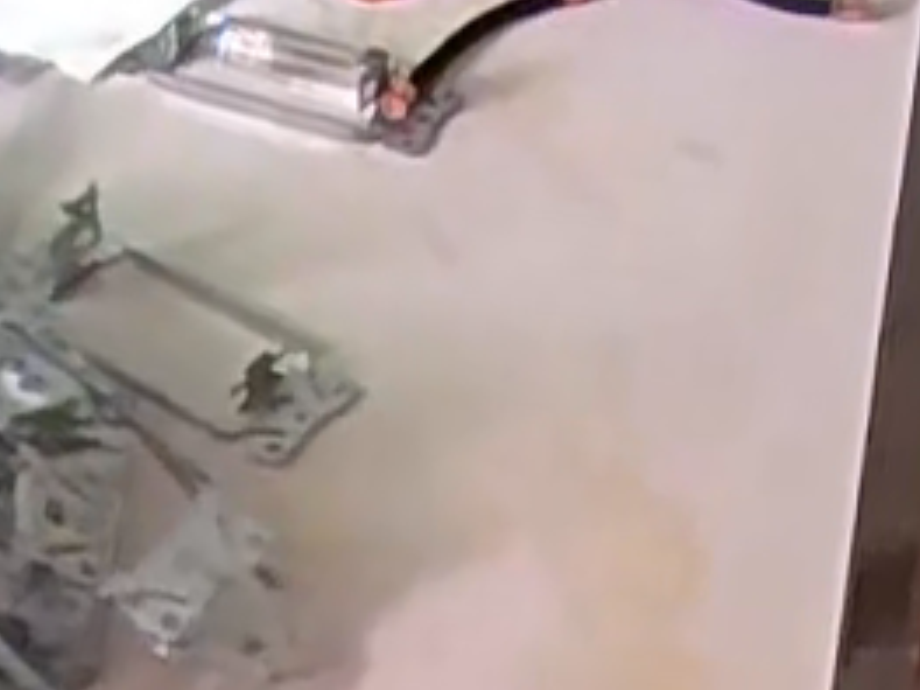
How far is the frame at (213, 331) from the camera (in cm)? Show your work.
Edge pixels: (45, 243), (323, 431)
Real size ≈ 8.4 cm
Size in pixels = √((323 - 45)² + (431 - 243)²) = 336 px
Focal length ≈ 1990 px
Distance from the camera = focal length · real size / size in pixels = 1990 · 8.4 / 336 = 49.8 cm
